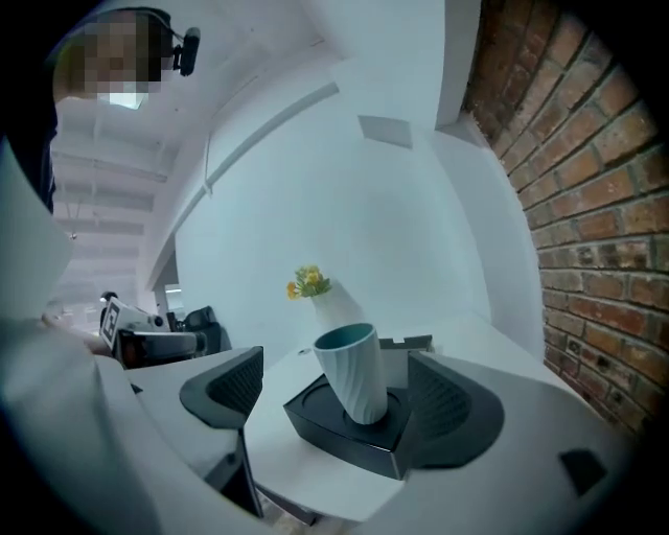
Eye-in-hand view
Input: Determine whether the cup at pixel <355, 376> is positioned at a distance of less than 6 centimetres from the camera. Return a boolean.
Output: false
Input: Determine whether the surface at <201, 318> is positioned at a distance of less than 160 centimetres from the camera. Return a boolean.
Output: true
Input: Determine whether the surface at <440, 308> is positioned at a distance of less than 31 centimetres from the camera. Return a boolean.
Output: false
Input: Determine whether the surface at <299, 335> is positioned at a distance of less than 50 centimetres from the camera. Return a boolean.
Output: false
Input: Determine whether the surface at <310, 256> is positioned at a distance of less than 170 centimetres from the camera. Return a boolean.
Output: true
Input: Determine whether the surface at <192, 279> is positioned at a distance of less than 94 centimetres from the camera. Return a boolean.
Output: false
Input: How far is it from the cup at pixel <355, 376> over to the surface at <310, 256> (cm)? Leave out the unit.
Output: 61.0
